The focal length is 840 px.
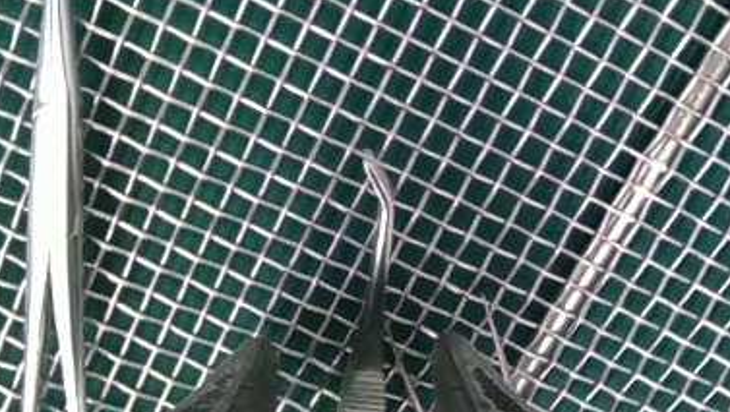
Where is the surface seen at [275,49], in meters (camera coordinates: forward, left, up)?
(0.135, 0.014, 0.025)

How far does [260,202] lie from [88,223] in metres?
0.030

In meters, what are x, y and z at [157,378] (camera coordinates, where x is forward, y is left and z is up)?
(0.152, 0.038, -0.031)

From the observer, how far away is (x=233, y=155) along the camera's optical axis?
14.0 centimetres

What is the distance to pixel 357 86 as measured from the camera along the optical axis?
0.447 ft

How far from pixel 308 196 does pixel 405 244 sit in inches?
0.74

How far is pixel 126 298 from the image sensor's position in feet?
0.484

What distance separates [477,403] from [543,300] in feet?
0.159

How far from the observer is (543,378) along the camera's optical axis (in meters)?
0.153

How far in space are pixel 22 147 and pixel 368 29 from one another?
60mm

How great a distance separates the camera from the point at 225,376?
11.7 centimetres

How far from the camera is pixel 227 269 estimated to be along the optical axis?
146 millimetres

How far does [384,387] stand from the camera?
0.148 m

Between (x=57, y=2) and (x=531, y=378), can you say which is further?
(x=531, y=378)

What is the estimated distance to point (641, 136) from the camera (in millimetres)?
141

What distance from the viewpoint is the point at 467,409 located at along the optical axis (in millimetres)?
103

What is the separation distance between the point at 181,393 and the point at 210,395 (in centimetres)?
4.8

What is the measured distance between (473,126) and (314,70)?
28 millimetres

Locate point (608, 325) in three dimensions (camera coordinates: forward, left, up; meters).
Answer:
(0.150, -0.044, -0.022)

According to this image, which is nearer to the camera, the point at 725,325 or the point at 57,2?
the point at 57,2
